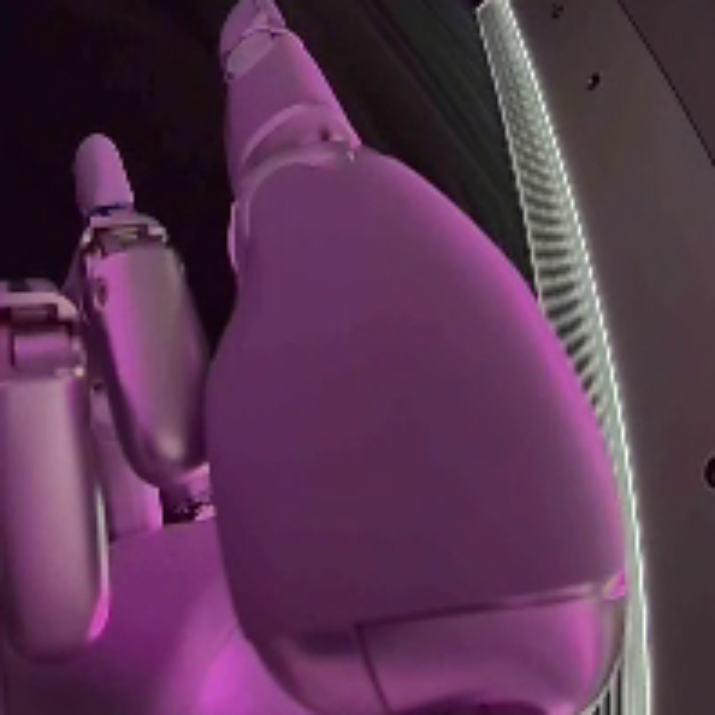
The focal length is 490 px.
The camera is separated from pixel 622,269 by 154 cm.
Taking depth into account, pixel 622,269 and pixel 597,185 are 30 cm apart.
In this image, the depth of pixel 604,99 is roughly 175 cm.
